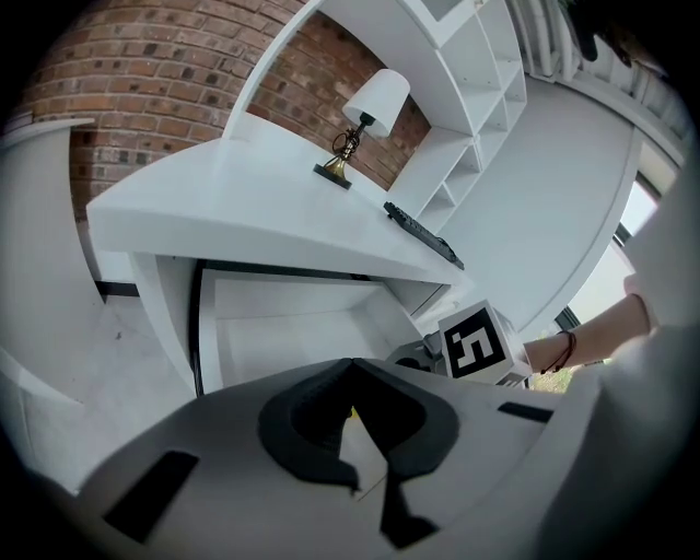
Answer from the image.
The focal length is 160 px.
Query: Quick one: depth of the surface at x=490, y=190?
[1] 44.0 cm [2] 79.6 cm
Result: 2
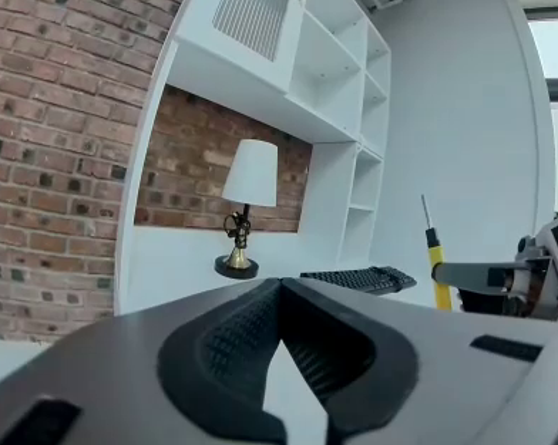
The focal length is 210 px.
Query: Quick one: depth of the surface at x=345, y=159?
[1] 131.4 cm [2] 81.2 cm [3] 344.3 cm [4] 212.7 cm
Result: 2
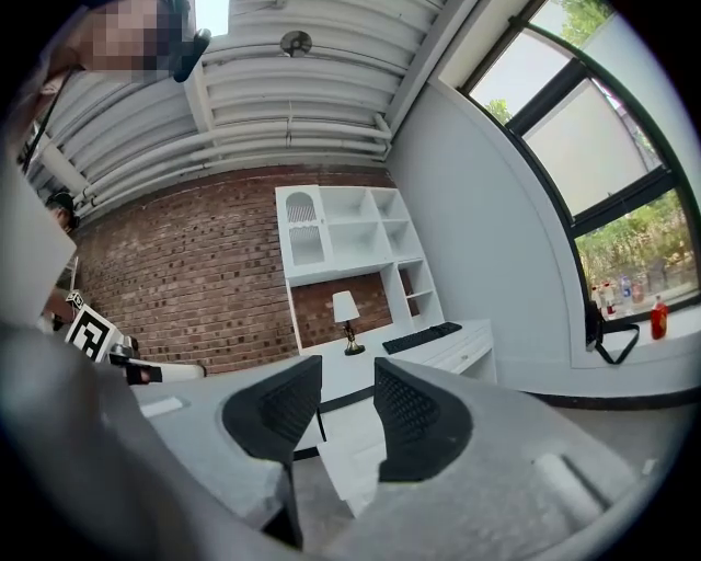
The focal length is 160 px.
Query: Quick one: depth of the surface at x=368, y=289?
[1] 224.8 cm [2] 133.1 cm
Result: 2
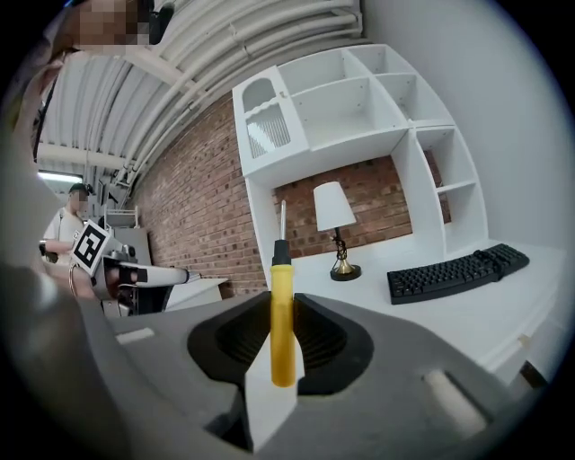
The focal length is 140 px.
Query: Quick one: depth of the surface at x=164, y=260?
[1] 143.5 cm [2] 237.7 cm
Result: 1
